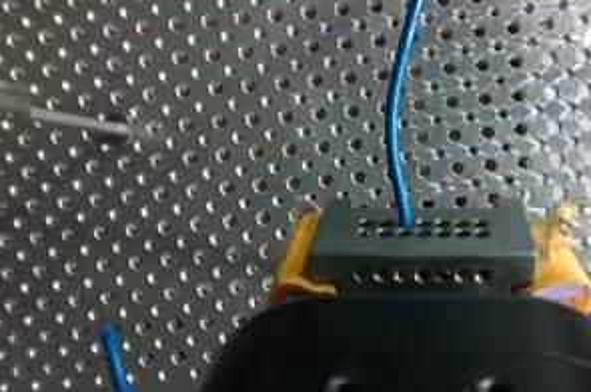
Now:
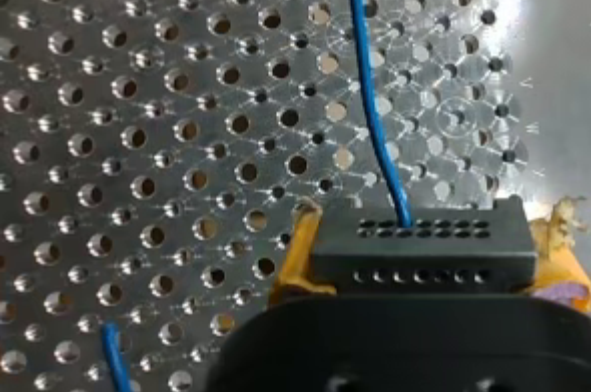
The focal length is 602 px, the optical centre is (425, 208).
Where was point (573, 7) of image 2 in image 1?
out of view
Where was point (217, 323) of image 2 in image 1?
hidden
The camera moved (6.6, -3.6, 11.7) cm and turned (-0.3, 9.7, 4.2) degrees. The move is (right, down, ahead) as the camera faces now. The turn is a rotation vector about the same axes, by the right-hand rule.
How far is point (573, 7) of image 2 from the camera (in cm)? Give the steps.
Same point in image 1: out of view, so can't triangulate
Depth by eye ≈ 27.9 cm
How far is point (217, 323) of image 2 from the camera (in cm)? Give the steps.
Same point in image 1: hidden, so can't triangulate
Depth by eye ≈ 25.0 cm
